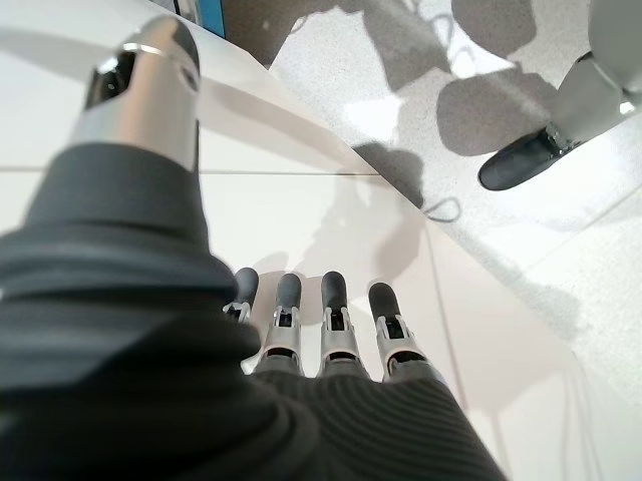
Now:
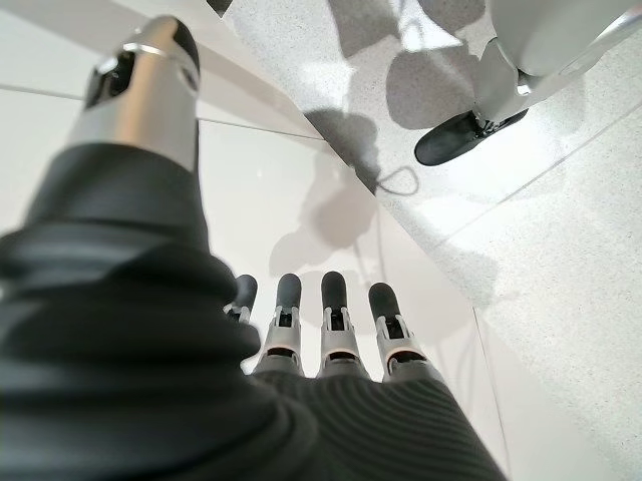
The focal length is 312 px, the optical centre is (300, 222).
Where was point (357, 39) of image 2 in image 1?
[404, 72]
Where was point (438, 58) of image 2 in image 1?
[495, 81]
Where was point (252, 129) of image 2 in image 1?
[316, 175]
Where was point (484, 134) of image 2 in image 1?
[559, 154]
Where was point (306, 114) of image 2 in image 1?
[355, 149]
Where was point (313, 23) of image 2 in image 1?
[357, 64]
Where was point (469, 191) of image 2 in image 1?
[548, 216]
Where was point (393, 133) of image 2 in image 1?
[451, 161]
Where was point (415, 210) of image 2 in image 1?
[484, 240]
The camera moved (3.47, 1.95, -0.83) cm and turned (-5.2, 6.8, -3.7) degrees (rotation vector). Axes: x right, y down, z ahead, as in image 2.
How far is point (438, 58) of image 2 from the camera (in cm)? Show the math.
Match in image 1: (495, 81)
Lens distortion: too large to triangulate
Depth by eye ≈ 55.7 cm
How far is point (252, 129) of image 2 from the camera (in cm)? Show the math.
Match in image 1: (316, 175)
Lens distortion: small
Corrected for the turn = (316, 175) rotated by (5.2, -6.8, 3.7) degrees = (283, 145)
Shift in x = 283 − 252 = 31 px
Pixels from centre = 283 − 300 = -17 px
Depth = (focal length × move right − pixels from centre × move ahead) / shift = (312 × 3.47 − (-17) × (-0.83)) / 31 = (1082.64 − 14.11) / 31 = 1068.53 / 31 = 34.5 cm
